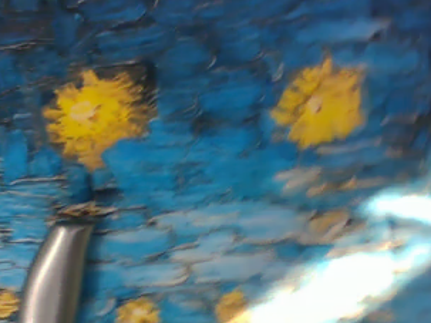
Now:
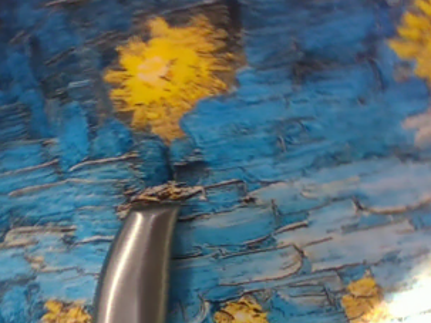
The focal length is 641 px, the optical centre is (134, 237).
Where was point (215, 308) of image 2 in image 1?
[118, 304]
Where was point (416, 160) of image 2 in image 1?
[282, 205]
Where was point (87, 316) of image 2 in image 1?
[16, 300]
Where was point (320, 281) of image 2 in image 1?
[201, 291]
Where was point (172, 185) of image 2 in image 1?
[92, 205]
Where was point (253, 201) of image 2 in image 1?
[155, 224]
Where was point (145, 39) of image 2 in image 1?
[78, 86]
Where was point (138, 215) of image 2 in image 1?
[62, 229]
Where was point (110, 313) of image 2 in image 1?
[31, 302]
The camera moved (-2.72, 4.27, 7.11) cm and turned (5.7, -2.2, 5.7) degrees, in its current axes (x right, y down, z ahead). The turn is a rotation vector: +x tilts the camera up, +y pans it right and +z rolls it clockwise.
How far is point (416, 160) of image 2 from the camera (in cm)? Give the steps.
Match in image 1: (282, 205)
Lens distortion: small
Corrected for the turn = (282, 205) rotated by (-5.7, 2.2, -5.7) degrees = (307, 253)
Disparity in x = 307 - 416 = -109 px
Pixels from centre = 307 - 134 = 173 px
Depth = (focal length * move right - pixels from centre * move ahead) / disparity = (641 * (-2.72) - 173 * 7.11) / (-109) = (-1743.52 - 1230.03) / (-109) = -2973.55 / (-109) = 27.3 cm
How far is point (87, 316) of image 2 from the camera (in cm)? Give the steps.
Match in image 1: (16, 300)
Lens distortion: small
Corrected for the turn = (16, 300) rotated by (-5.7, 2.2, -5.7) degrees = (50, 375)
Disparity in y = 375 - 316 = 59 px
Pixels from centre = 375 - 237 = 138 px
Depth = (focal length * move down - pixels from centre * move ahead) / disparity = (641 * 4.27 - 138 * 7.11) / 59 = (2737.07 - 981.18) / 59 = 1755.89 / 59 = 29.8 cm
